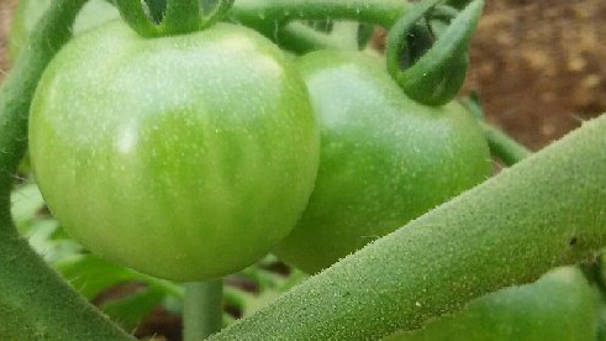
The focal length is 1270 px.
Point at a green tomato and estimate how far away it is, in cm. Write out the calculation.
Pixel: (174, 148)
Edges: (29, 124), (315, 171)
Span in pixels = √((315 - 29)² + (171 - 124)²) = 290 px
Real span ≈ 4.1 cm
Depth = focal length × real span / span in pixels = 1270 × 4.1 / 290 = 18.0 cm
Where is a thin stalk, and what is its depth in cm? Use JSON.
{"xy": [201, 310], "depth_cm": 24.6}
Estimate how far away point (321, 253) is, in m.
0.222
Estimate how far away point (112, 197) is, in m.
0.178
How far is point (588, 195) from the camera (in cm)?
15.1
